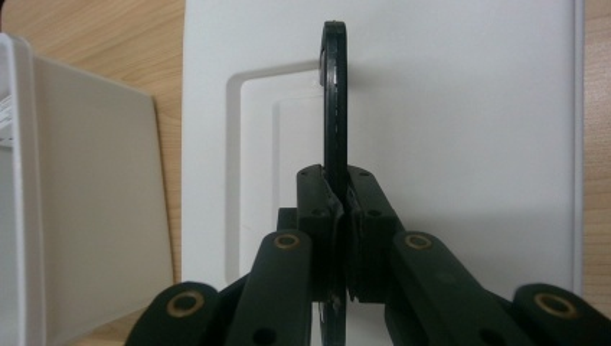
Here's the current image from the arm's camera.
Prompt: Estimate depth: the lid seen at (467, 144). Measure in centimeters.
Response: approx. 15.9 cm

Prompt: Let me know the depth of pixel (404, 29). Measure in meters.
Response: approx. 0.170 m

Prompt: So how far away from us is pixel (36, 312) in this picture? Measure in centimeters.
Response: approx. 20.0 cm

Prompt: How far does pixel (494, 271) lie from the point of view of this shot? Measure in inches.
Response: approx. 6.0 in

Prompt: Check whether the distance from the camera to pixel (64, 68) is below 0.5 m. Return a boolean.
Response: true

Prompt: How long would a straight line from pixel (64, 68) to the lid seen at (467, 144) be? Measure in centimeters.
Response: approx. 30.3 cm

